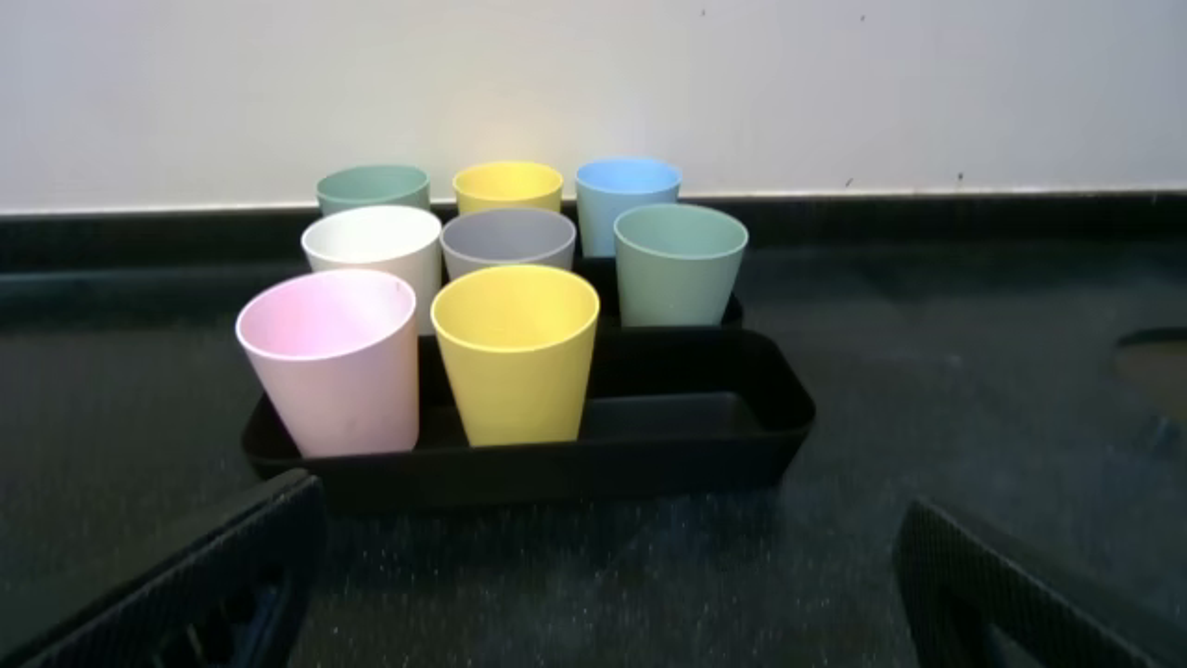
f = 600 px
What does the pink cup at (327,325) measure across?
0.065 m
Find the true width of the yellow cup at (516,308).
0.061 m
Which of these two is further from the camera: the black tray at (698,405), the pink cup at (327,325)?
The black tray
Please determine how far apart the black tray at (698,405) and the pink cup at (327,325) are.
0.204 m
